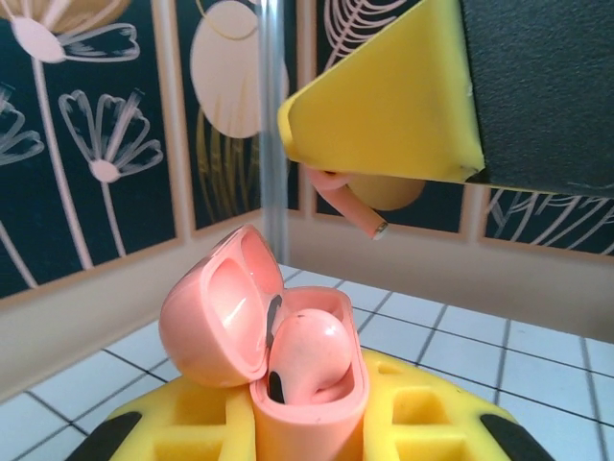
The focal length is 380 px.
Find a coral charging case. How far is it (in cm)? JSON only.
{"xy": [214, 314], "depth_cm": 5.8}
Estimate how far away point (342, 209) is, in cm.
9.8
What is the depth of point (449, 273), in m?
0.727
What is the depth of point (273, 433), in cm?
6.1
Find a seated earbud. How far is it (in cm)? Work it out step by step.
Position in the image: (310, 357)
Endpoints: (270, 357), (350, 357)
Apparent span = 350 - 270 = 80 px
Actual span ≈ 1.4 cm
Distance from the camera = focal length × actual span / apparent span = 380 × 1.4 / 80 = 6.7 cm
